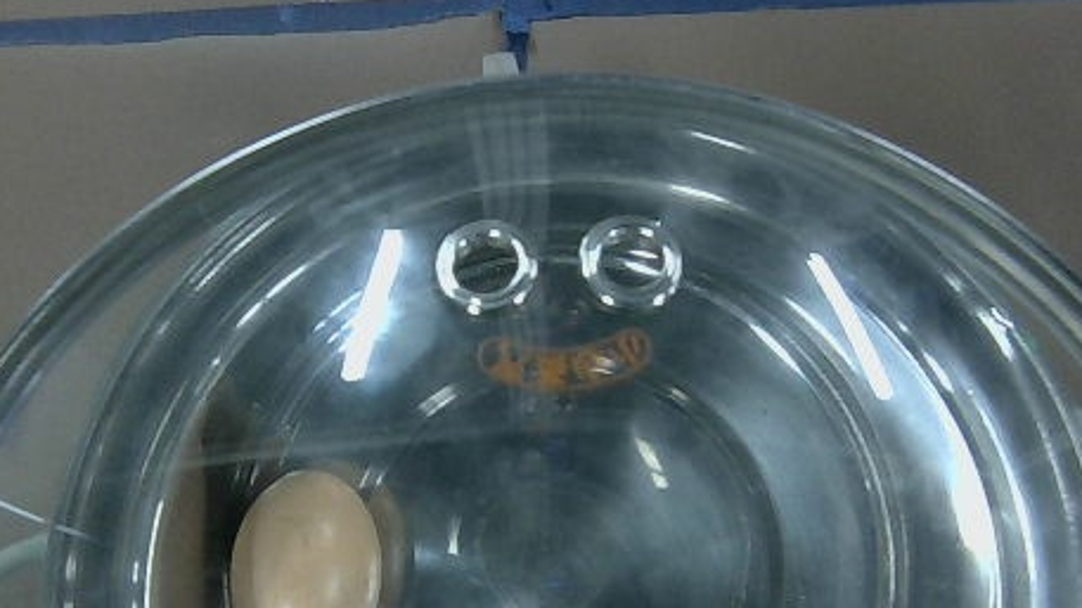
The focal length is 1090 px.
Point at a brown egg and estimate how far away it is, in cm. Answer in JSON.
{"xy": [306, 557], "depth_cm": 27.8}
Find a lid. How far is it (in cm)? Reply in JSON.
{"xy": [465, 367], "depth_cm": 27.3}
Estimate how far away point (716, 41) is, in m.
0.36
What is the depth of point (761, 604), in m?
0.28
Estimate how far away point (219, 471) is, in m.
0.26
